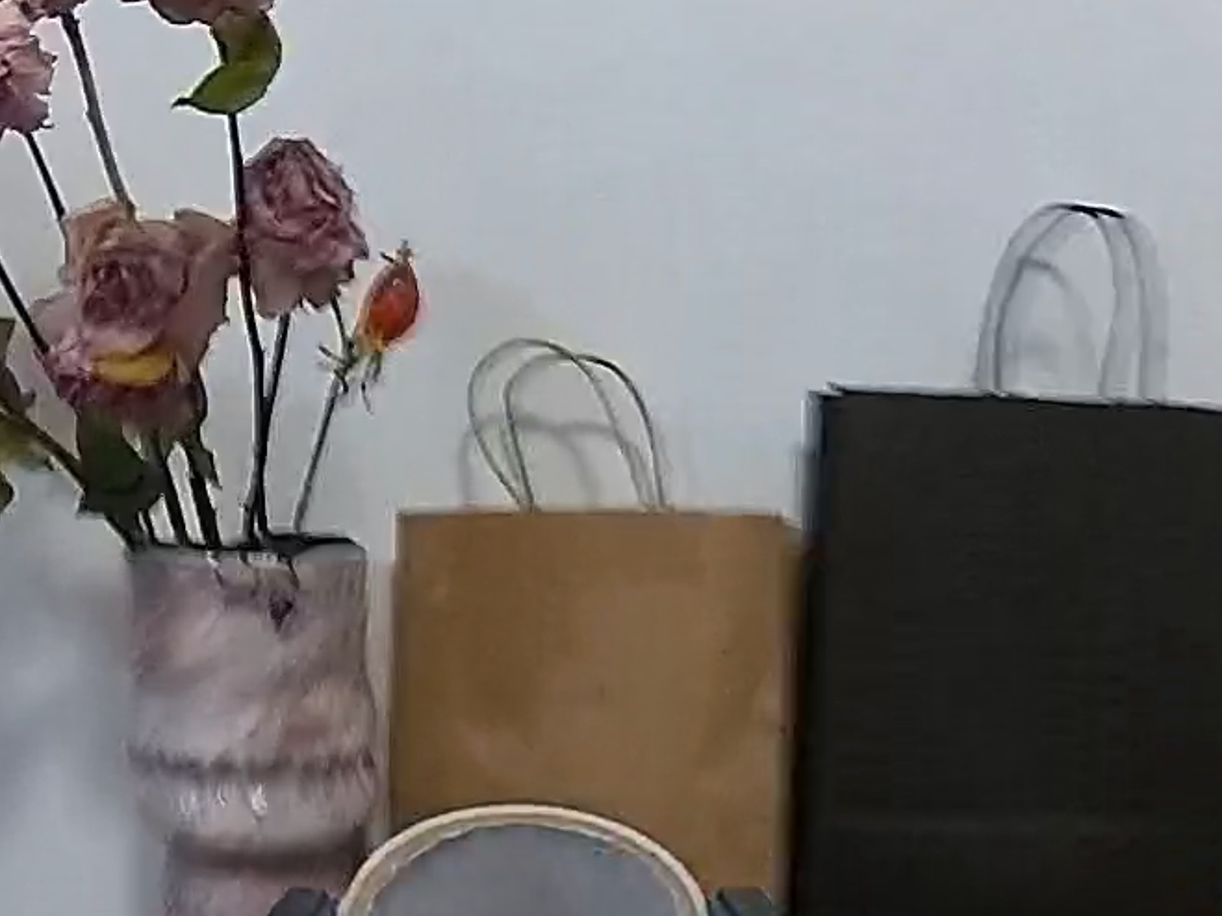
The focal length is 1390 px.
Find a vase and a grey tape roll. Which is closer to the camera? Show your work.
Vase: pixel (251, 644), depth ≈ 64.8 cm
Grey tape roll: pixel (477, 887), depth ≈ 16.0 cm
Comparison: 16.0 < 64.8
Closer to the camera: grey tape roll
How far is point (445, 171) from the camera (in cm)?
73.3
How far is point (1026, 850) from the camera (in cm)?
62.1
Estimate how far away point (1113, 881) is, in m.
0.615
